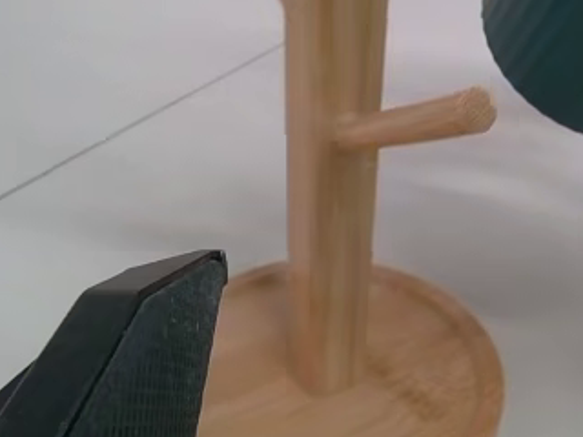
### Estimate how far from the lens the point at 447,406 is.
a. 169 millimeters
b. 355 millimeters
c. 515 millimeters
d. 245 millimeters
d. 245 millimeters

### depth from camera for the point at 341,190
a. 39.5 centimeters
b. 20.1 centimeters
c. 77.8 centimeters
b. 20.1 centimeters

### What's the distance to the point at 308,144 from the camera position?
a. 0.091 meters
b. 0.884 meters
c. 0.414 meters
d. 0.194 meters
d. 0.194 meters

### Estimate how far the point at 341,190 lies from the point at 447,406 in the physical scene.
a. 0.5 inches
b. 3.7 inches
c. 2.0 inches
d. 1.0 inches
b. 3.7 inches

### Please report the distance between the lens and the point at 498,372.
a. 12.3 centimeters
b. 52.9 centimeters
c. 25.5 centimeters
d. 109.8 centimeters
c. 25.5 centimeters

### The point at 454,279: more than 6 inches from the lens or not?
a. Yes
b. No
a. Yes

